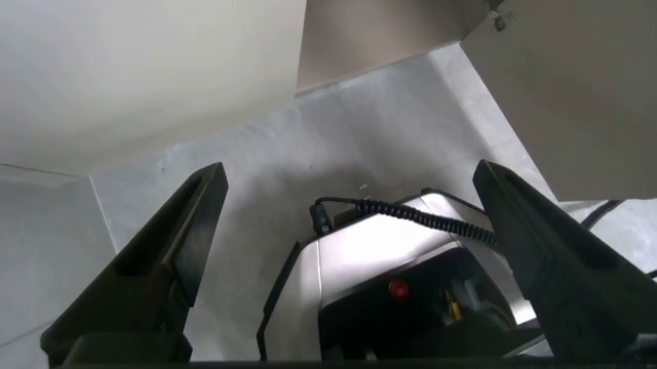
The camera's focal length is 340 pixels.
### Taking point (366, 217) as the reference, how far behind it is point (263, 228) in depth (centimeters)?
22.0 cm

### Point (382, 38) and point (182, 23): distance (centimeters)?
45.9 cm

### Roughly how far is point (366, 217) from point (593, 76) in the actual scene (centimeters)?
41.9 cm

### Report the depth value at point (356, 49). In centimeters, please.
64.6 cm

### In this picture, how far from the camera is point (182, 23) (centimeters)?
29.3 cm

